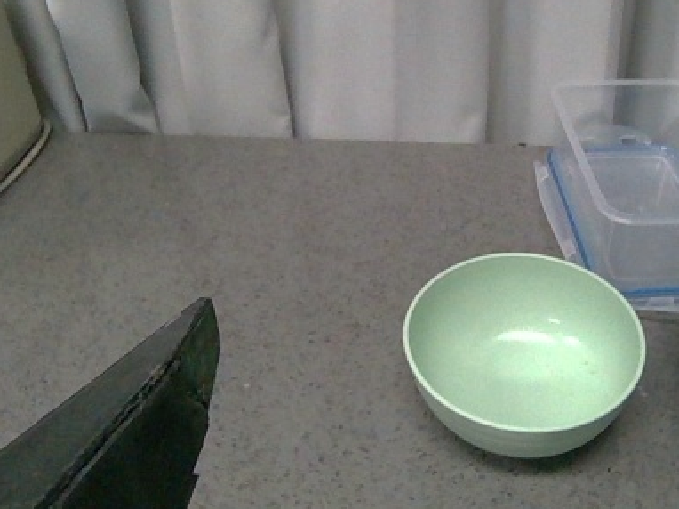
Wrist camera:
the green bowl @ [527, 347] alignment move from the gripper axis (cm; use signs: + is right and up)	4.7, -25.7
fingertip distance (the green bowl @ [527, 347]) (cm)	36.1
